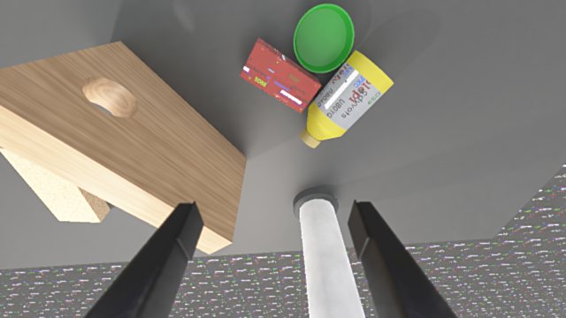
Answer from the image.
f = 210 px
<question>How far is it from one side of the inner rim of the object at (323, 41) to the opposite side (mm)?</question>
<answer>64 millimetres</answer>
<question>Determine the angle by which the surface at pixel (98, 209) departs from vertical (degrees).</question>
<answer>1°</answer>
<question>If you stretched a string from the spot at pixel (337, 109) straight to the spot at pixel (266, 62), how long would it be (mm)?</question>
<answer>96 millimetres</answer>
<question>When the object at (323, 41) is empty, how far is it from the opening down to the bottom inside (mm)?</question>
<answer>15 millimetres</answer>
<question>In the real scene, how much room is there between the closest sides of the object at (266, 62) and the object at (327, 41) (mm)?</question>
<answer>4 millimetres</answer>
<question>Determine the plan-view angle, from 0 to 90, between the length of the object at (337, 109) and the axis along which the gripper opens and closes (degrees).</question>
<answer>54°</answer>
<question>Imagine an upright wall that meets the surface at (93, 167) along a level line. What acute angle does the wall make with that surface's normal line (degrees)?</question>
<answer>1°</answer>
